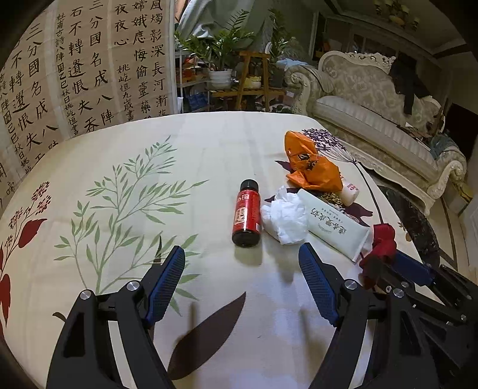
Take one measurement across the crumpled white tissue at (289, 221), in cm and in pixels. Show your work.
Real size ≈ 4.3 cm
Opposite edges: (270, 201), (306, 238)
Size in pixels = √((306 - 270)² + (238 - 201)²) = 52 px
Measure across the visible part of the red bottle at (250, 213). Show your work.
Real size ≈ 2.3 cm
Opposite edges: (234, 213), (260, 214)
Size in pixels = √((260 - 234)² + (214 - 213)²) = 26 px
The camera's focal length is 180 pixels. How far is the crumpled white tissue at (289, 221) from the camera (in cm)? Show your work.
Depth = focal length · real size / size in pixels = 180 · 4.3 / 52 = 14.9 cm
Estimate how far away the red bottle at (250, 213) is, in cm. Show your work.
Depth = focal length · real size / size in pixels = 180 · 2.3 / 26 = 15.9 cm
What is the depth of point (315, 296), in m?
0.084
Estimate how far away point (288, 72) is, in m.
1.291
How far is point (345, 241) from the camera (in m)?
0.154
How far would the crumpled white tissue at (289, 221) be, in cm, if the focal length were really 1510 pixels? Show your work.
Depth = focal length · real size / size in pixels = 1510 · 4.3 / 52 = 124.9 cm
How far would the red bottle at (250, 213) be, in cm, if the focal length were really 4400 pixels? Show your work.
Depth = focal length · real size / size in pixels = 4400 · 2.3 / 26 = 389.2 cm
